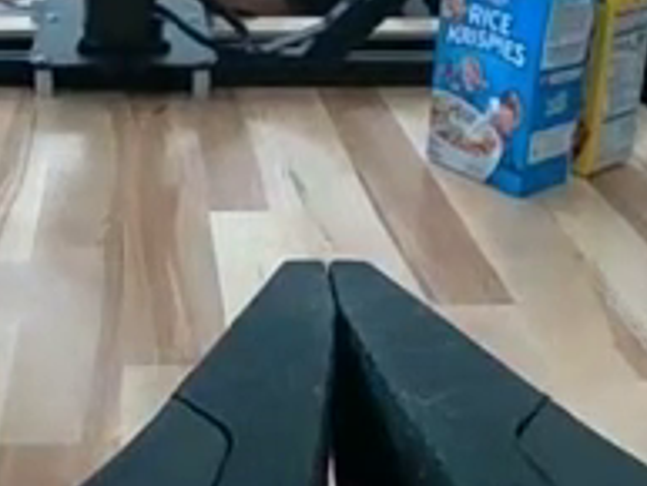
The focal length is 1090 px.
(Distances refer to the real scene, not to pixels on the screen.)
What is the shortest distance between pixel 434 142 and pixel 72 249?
237mm

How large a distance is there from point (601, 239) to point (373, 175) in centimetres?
13.3

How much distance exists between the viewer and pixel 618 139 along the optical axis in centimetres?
65.7

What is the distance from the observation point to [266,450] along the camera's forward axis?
0.069m

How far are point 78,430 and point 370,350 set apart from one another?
0.334 metres

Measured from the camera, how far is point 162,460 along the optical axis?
66 millimetres

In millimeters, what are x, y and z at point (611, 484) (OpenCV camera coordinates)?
(17, 14, 67)

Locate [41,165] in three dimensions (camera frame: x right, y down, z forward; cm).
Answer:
(-16.4, -4.5, 61.7)

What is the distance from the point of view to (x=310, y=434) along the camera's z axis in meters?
0.071

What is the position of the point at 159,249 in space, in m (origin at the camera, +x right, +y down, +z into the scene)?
(-0.082, 0.002, 0.532)

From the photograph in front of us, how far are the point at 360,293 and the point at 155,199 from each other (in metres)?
0.496

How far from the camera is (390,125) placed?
711mm

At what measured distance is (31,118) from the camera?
684 millimetres

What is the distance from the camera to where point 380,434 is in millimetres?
84

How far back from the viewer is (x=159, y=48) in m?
0.750

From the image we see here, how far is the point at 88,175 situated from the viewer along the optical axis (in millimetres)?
607
